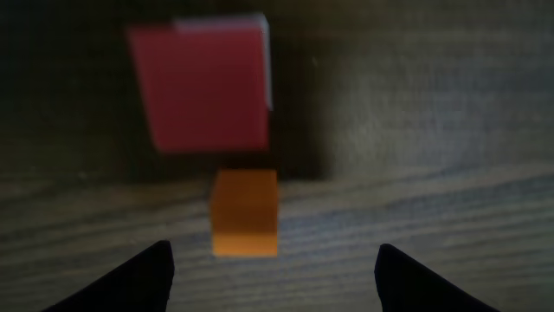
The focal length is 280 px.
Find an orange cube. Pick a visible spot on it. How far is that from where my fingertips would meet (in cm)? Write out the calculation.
Where the fingertips would meet: pixel (271, 260), depth ≈ 9.6 cm
Orange cube: pixel (245, 196), depth ≈ 10.8 cm
Ahead = object depth − fingertip depth = 10.8 − 9.6 = 1.2 cm
Right of the fingertips ≈ -1.0 cm
Down from the fingertips ≈ -2.1 cm
Distance = √(ahead² + right² + down²) = √(1.2² + (-1.0)² + (-2.1)²) = 2.6 cm
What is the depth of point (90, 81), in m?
0.11
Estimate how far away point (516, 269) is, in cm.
15.1
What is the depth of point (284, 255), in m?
0.14
